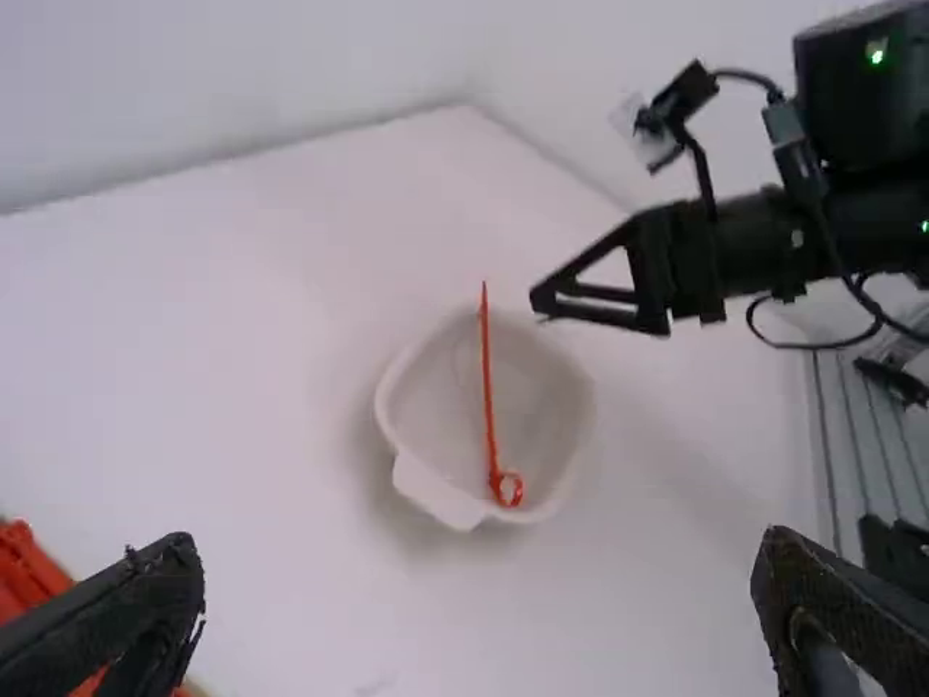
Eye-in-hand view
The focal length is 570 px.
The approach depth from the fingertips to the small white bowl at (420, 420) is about 28 cm.
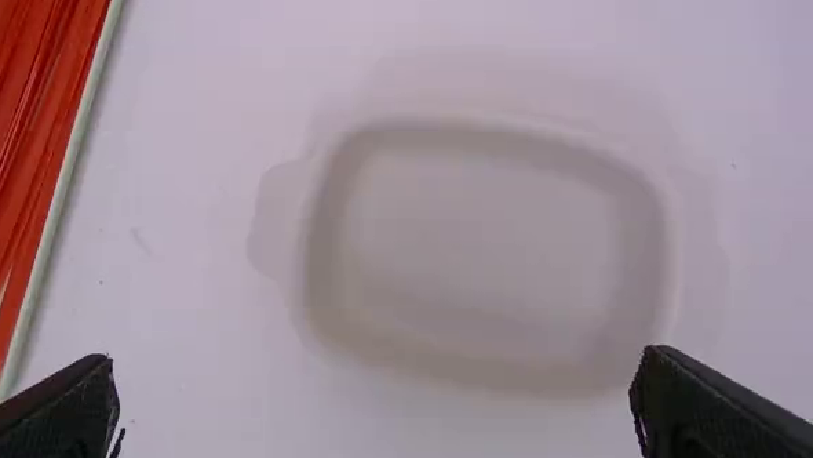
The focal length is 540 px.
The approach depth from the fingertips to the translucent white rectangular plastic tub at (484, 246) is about 19 cm.
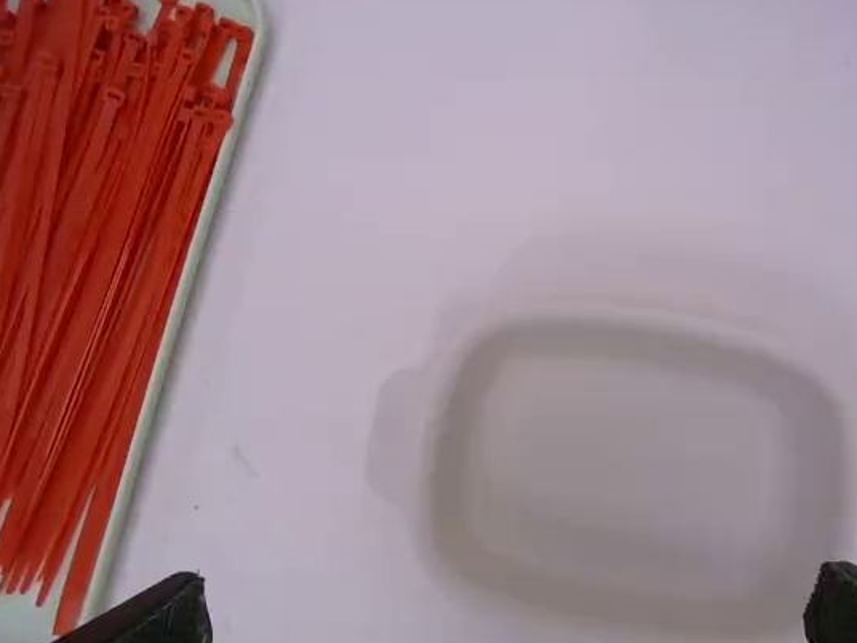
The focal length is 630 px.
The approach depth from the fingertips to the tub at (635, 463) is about 19 cm.
